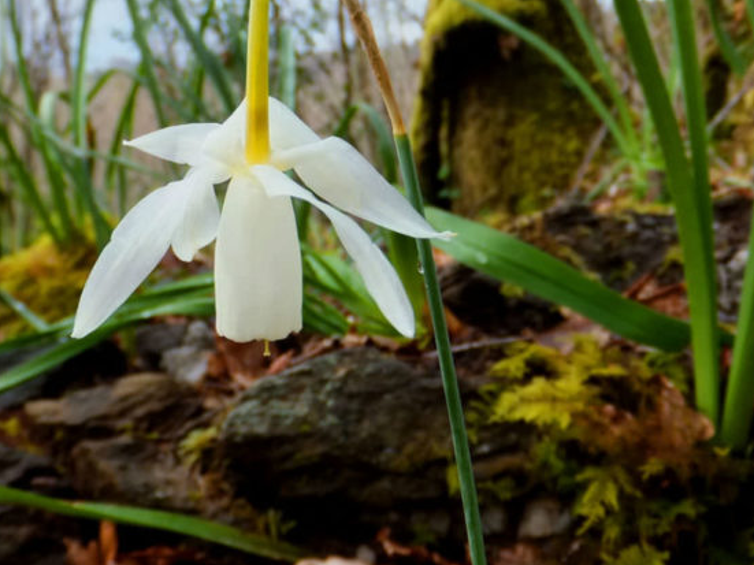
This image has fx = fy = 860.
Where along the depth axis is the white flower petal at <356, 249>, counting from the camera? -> 8.6 centimetres
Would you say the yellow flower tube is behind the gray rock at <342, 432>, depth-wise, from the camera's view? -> Nope
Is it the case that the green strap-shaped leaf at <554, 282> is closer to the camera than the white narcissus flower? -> Nope
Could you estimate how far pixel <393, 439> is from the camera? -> 16.8 centimetres
